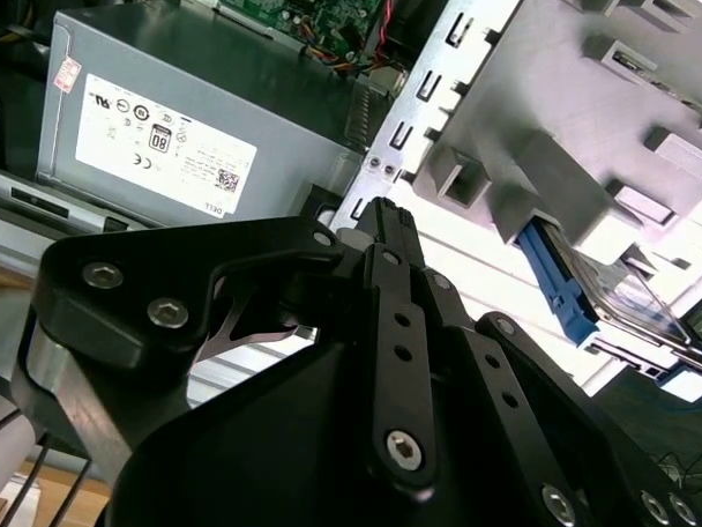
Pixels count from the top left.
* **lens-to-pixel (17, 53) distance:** 325 mm.
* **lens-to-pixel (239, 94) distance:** 197 mm.
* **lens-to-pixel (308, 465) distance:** 65 mm.
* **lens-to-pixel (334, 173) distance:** 210 mm.
